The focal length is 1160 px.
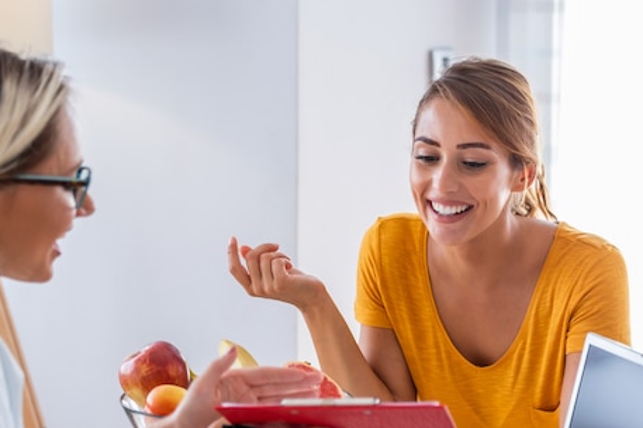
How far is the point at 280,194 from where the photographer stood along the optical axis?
2614mm

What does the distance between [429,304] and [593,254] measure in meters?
0.30

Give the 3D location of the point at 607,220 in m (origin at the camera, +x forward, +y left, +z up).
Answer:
(3.45, -0.84, -0.02)

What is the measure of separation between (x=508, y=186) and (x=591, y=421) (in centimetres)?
73

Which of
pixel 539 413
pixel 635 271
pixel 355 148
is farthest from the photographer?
pixel 635 271

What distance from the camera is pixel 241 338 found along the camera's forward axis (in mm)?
2673

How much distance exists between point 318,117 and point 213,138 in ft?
0.81

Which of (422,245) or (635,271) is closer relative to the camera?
(422,245)

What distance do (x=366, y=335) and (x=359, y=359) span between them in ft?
0.25

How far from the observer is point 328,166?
8.99 feet

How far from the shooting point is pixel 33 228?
48.1 inches

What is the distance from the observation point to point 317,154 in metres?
2.68

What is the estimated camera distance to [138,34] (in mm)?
2702

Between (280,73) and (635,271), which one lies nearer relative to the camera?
(280,73)

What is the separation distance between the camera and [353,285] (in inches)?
116

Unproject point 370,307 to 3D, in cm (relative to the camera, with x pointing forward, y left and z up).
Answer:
(212, -9, -17)

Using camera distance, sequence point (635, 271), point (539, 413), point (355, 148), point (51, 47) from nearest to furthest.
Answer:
point (539, 413) → point (51, 47) → point (355, 148) → point (635, 271)

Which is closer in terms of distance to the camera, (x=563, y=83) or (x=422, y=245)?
(x=422, y=245)

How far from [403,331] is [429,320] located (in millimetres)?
53

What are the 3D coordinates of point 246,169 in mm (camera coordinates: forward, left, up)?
(2627, 169, 100)

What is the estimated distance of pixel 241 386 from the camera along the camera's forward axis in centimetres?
130

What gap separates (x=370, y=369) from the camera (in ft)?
6.84

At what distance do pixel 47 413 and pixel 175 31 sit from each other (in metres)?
1.02
